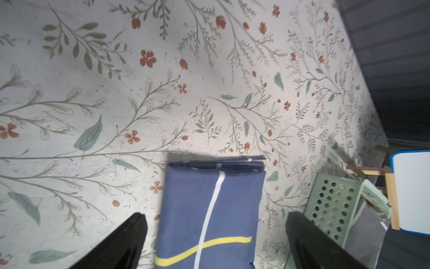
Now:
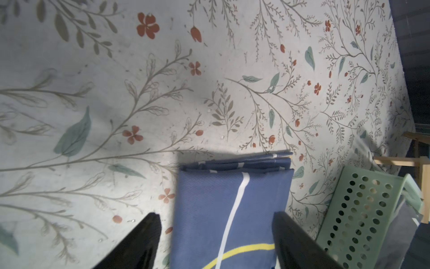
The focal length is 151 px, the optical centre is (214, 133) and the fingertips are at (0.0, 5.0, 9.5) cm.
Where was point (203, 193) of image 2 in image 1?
[185, 184]
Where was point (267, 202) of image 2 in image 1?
[242, 199]
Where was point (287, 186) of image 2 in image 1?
[259, 186]
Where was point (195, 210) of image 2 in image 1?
[178, 198]
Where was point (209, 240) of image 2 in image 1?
[191, 227]
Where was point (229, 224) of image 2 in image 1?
[209, 215]
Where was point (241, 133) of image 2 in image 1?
[219, 139]
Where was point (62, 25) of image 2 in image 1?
[89, 59]
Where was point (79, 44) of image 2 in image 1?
[99, 72]
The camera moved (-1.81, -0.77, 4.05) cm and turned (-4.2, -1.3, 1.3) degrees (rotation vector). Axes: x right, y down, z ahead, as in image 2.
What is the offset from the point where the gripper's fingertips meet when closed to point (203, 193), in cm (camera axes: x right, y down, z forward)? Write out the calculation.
Match in image 1: (185, 184)
Lens distortion: small
Corrected for the turn = (185, 184) rotated by (4.2, 1.3, -1.3) degrees = (190, 172)
Disparity in y = 172 − 193 = -21 px
Pixels from centre = 172 − 133 = 39 px
Depth = (focal length × move down − pixels from centre × move ahead) ÷ disparity = (151 × (-0.77) − 39 × 4.05) ÷ (-21) = (-116.27 − 157.95) ÷ (-21) = -274.22 ÷ (-21) = 13.1 cm
Right of the camera ≈ -1.0 cm
Down from the camera ≈ 4.8 cm
Offset = (right, down, depth) − fingertips = (-1.0, 4.8, 13.1) − (0.0, 5.0, 9.5) = (-1.0, -0.2, 3.6) cm
Between the fingers? no
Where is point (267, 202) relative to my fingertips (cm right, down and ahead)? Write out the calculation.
Match in image 1: (242, 199)
Lens distortion: small
Corrected for the turn = (242, 199) rotated by (4.2, 1.3, -1.3) degrees = (246, 186)
Disparity in x = 246 − 267 = -21 px
Pixels from centre = 246 − 214 = 32 px
Depth = (focal length × move right − pixels from centre × move ahead) ÷ disparity = (151 × (-1.81) − 32 × 4.05) ÷ (-21) = (-273.31 − 129.6) ÷ (-21) = -402.91 ÷ (-21) = 19.2 cm
Right of the camera ≈ 6.7 cm
Down from the camera ≈ 8.2 cm
Offset = (right, down, depth) − fingertips = (6.7, 8.2, 19.2) − (0.0, 5.0, 9.5) = (6.7, 3.2, 9.7) cm
Between the fingers? no
